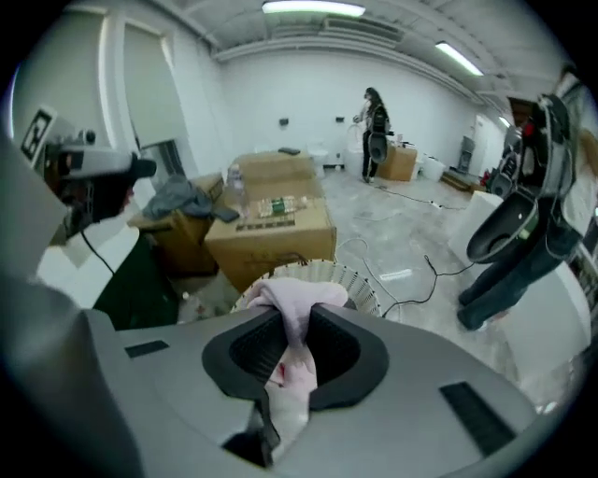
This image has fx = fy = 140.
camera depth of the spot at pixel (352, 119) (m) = 2.26
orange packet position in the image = no orange packet in this image
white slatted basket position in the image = (362, 283)
